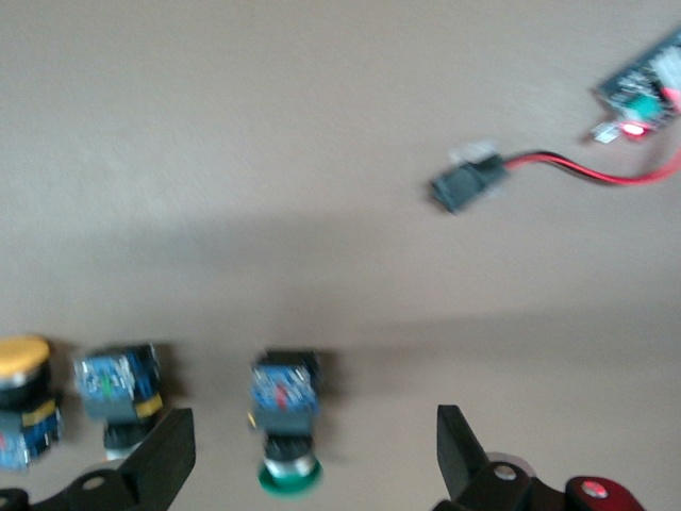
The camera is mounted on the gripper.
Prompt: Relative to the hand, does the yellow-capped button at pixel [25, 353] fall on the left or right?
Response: Left

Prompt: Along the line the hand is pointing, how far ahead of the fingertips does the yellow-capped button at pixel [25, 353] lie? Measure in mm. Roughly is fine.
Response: 92 mm

